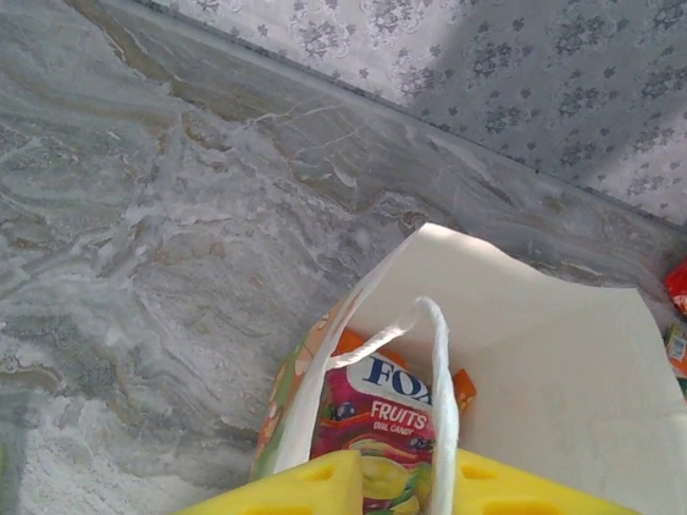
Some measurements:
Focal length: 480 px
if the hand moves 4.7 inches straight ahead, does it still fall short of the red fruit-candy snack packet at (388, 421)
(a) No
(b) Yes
b

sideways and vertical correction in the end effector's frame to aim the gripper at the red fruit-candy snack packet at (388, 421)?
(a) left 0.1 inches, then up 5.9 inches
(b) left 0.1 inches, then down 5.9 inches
b

